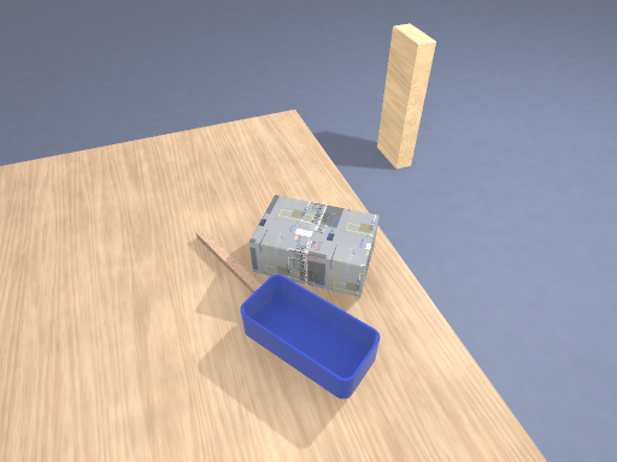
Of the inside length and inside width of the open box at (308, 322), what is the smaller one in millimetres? 58 mm
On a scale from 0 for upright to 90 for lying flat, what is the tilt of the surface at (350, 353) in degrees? 90 degrees
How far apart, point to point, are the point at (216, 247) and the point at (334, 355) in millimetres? 198 mm
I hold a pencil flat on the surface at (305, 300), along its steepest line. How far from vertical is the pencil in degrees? 1 degree
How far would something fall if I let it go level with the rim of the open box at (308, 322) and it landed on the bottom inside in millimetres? 34 mm
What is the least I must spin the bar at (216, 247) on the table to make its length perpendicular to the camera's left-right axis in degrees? 42 degrees
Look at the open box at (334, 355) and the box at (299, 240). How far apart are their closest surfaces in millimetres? 22 mm
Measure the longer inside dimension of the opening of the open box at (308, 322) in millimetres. 128 mm
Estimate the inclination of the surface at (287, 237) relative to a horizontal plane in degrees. 0 degrees
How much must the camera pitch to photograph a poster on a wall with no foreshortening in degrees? 45 degrees
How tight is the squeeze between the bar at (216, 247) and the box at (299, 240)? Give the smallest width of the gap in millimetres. 8 mm
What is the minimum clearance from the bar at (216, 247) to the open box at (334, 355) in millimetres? 5 mm
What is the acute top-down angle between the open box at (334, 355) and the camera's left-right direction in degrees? 36 degrees
